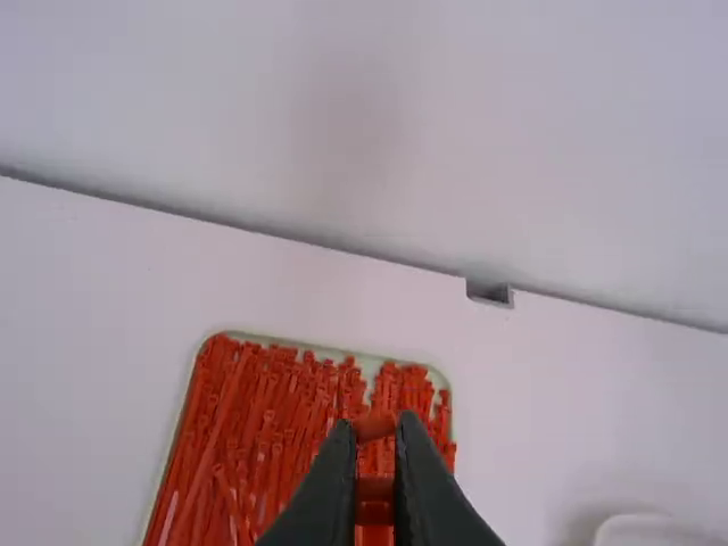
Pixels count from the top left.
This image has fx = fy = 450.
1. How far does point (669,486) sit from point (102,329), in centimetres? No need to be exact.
around 63cm
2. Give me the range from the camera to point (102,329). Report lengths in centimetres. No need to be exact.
around 42cm
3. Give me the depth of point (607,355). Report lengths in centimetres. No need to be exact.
around 57cm
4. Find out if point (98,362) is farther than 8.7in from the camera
yes
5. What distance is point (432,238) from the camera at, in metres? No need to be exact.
around 0.54m
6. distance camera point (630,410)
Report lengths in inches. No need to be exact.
around 21in
